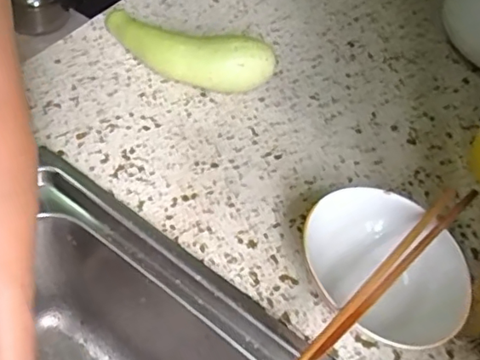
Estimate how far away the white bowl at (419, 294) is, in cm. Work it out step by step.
Edge pixels: (306, 267), (470, 267)
Real span ≈ 14.0 cm
Apparent span = 470 - 306 = 164 px
Focal length ≈ 540 px
Distance from the camera = focal length · real span / apparent span = 540 · 14.0 / 164 = 46.1 cm
